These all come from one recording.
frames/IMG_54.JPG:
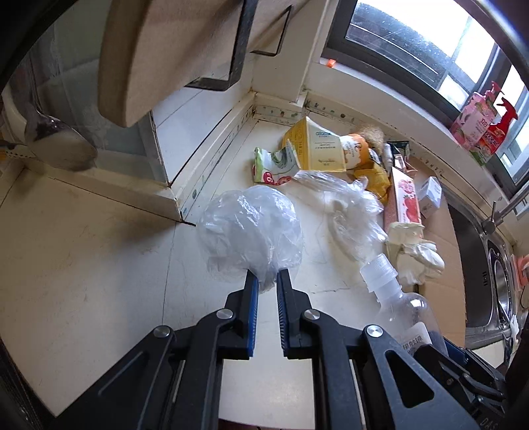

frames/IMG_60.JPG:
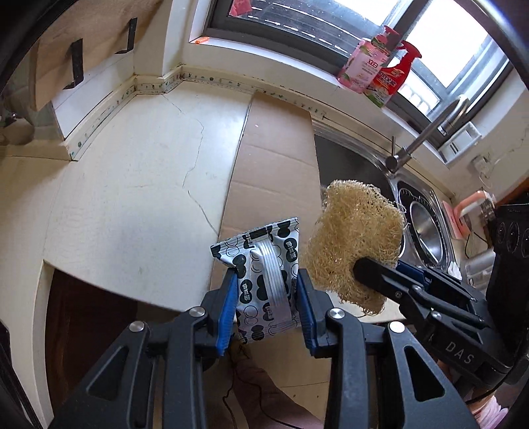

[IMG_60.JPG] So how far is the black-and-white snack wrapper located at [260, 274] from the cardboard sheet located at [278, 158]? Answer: Around 301 mm, point to point.
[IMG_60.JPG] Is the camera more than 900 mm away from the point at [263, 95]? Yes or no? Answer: no
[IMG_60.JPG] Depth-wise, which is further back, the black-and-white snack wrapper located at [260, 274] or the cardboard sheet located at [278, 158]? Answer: The more distant is the cardboard sheet.
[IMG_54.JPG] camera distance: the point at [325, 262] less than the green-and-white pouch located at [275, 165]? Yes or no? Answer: yes
